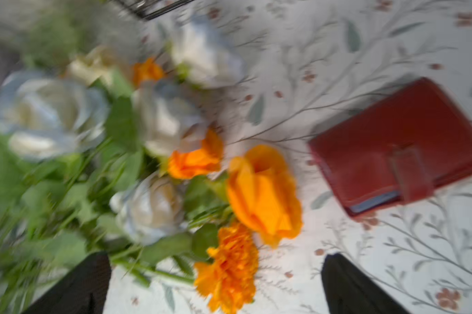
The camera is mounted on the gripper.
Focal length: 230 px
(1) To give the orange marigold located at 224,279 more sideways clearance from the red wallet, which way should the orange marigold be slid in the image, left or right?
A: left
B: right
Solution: A
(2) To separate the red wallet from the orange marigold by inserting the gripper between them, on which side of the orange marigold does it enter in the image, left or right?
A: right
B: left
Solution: A
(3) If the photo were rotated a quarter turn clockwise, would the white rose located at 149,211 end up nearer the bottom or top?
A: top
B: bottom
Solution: A
